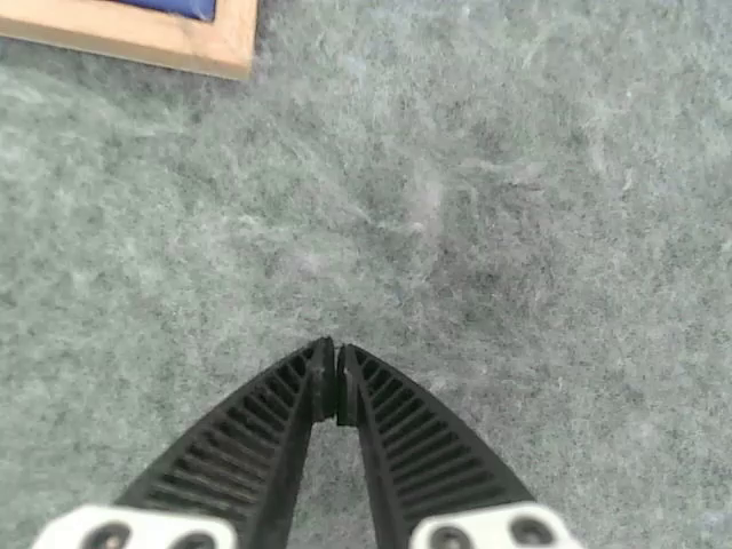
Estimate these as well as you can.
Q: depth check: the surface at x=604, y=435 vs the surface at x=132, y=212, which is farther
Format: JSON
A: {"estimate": "surface at x=604, y=435"}
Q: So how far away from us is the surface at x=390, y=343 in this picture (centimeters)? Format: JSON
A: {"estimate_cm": 14.7}
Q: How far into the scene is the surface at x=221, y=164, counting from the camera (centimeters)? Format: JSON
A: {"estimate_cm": 13.8}
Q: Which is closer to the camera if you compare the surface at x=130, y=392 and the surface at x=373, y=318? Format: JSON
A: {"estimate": "surface at x=130, y=392"}
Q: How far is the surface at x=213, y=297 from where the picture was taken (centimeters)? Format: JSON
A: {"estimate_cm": 13.4}
